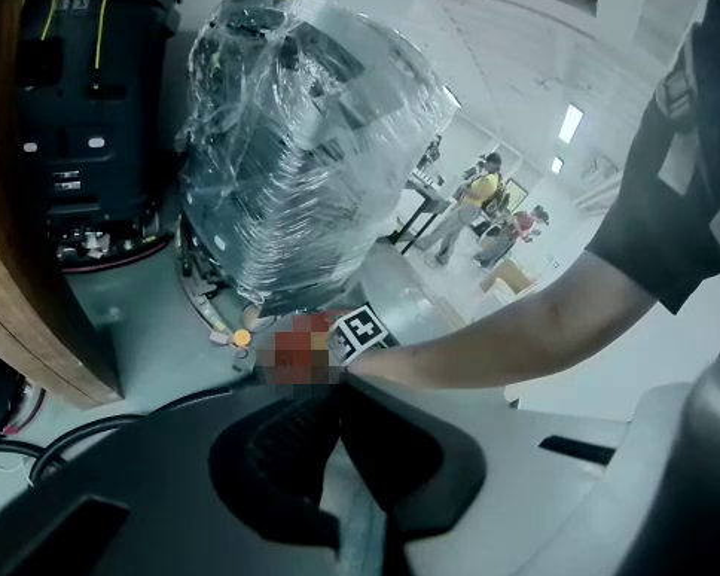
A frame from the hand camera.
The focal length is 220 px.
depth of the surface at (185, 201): 26in
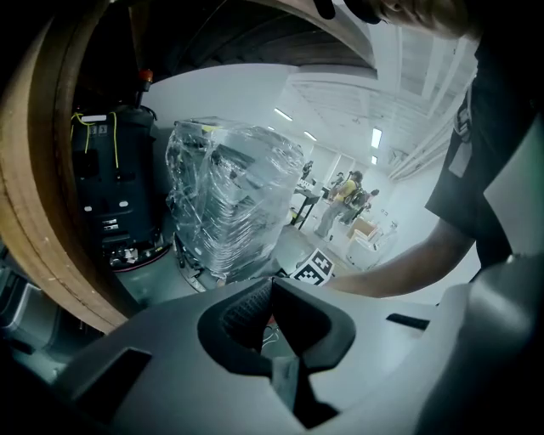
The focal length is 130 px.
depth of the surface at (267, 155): 19in
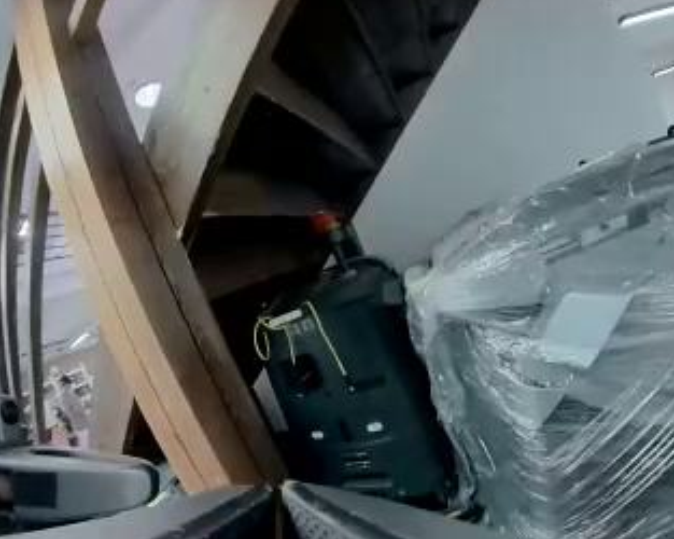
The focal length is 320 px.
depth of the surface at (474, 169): 65in
